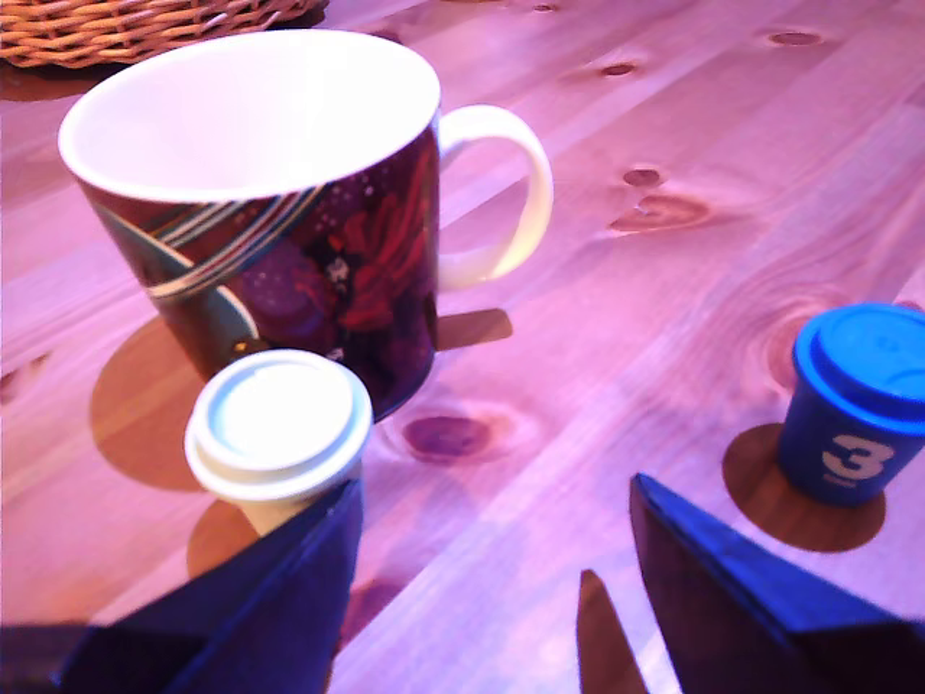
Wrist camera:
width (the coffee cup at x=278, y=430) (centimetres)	3.5
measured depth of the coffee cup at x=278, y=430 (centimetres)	12.5
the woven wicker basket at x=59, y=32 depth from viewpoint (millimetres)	317
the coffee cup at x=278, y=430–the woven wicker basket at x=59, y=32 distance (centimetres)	30.1
